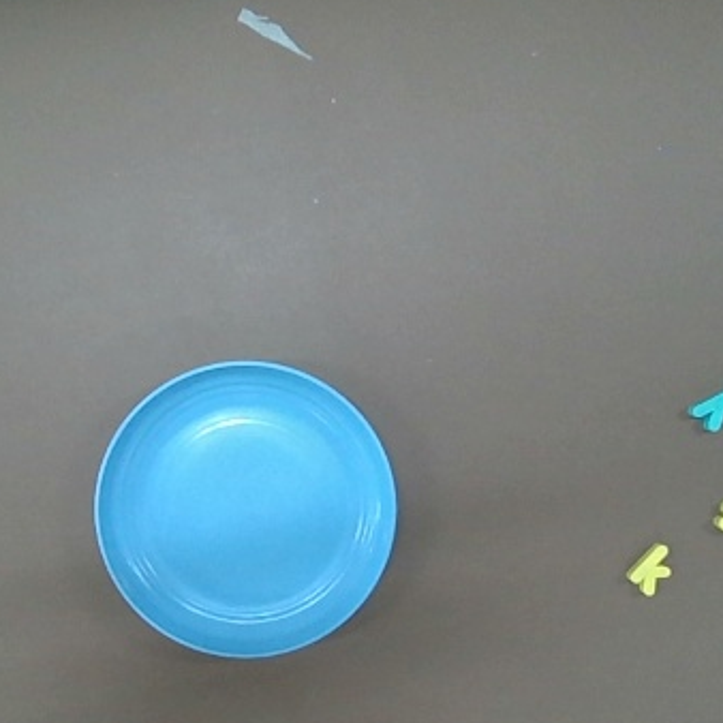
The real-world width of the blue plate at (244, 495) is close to 7.7 inches.
